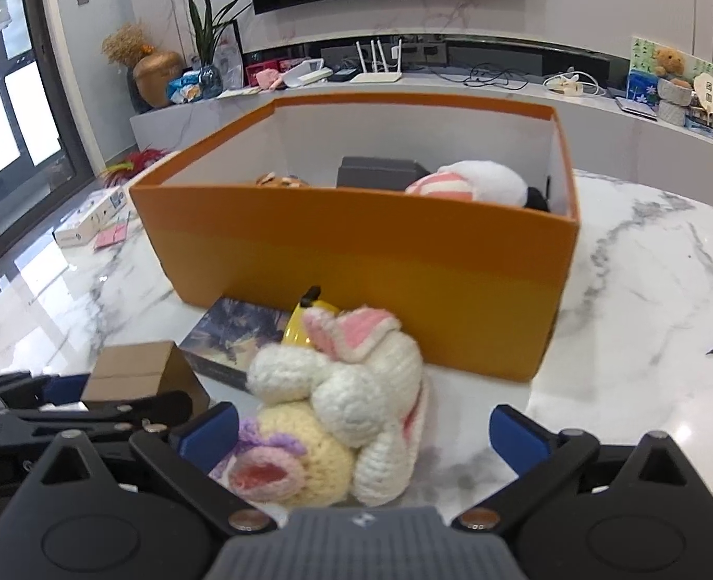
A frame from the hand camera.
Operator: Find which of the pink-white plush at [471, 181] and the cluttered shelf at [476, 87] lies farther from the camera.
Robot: The cluttered shelf
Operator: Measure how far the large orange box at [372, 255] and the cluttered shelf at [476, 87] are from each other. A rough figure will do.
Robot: Roughly 1.39 metres
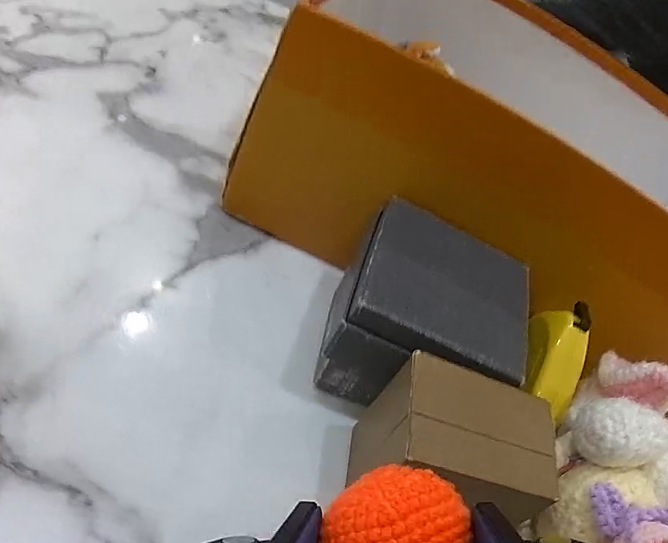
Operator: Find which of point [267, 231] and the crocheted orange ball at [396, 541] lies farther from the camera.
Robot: Point [267, 231]
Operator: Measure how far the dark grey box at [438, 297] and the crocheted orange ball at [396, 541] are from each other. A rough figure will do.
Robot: Roughly 0.12 metres
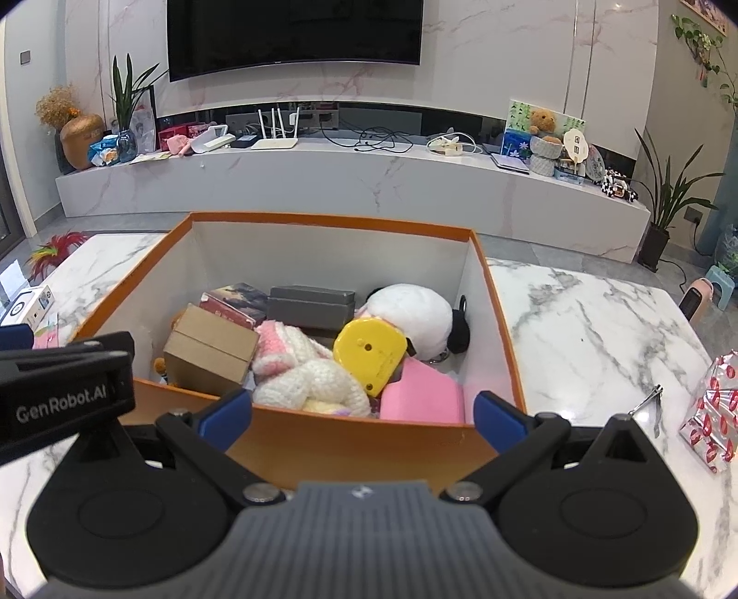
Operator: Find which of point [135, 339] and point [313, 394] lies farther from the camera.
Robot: Point [135, 339]
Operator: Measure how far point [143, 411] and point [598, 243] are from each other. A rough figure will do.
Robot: Roughly 1.81 metres
